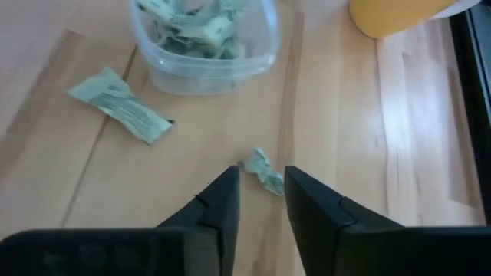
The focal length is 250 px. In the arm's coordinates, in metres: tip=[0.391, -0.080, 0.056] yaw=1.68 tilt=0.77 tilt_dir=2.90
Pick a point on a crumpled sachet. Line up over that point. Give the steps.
Crumpled sachet: at (263, 170)
Spot straight below the gripper: (228, 197)
Offset right in the image ≈ 0.021 m
Offset up in the image ≈ 0.018 m
Image right, in the arm's axes = (cos(yaw), sin(yaw)) = (cos(1.68), sin(1.68)) = (-0.109, 0.994)
Image up, in the arm's axes = (-sin(yaw), cos(yaw)) = (-0.994, -0.109)
Move = offset right × image right + offset up × image up = 0.021 × (-0.109, 0.994) + 0.018 × (-0.994, -0.109) = (-0.020, 0.019) m
Goal = tip + move = (0.391, -0.080) + (-0.020, 0.019) = (0.371, -0.061) m
Distance to move = √((-0.020)² + 0.019²) = 0.028 m
Already lined up (within 0.02 m)? 0.028 ≥ 0.02, so no
